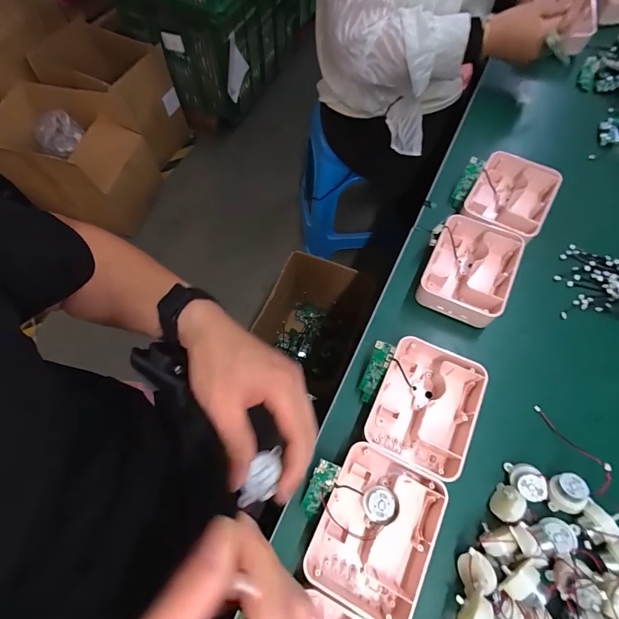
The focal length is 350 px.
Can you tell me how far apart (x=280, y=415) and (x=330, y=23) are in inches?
26.55

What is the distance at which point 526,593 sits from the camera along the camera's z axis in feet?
0.95

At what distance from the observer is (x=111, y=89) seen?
1.13 meters

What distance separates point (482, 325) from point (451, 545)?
0.24 meters

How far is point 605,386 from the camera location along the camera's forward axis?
41.9cm

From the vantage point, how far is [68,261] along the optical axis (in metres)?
0.31

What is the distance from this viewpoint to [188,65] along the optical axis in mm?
1348

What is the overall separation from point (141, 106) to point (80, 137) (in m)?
0.24

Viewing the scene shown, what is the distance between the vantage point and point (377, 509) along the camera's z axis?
12.94 inches

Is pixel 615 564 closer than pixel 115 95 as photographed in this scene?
Yes

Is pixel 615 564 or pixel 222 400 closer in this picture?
pixel 222 400

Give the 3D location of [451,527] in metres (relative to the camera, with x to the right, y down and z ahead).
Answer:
(0.143, 0.219, 0.351)

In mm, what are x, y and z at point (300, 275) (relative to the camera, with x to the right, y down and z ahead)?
(-28, -103, 1059)

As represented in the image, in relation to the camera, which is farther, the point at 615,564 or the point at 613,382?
the point at 613,382

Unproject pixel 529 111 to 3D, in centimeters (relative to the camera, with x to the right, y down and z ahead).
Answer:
(38.7, -35.0, 61.8)

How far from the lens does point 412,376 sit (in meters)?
0.41

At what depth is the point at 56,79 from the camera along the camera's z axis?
3.789 ft

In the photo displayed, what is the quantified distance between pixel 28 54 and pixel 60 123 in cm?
21.5

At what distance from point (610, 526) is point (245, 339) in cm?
37.6

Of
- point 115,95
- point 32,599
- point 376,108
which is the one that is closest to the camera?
point 32,599

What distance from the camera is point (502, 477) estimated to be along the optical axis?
370mm

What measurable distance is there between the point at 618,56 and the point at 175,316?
0.86 m

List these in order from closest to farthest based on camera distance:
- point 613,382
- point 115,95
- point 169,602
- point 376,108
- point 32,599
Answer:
point 169,602, point 32,599, point 613,382, point 376,108, point 115,95
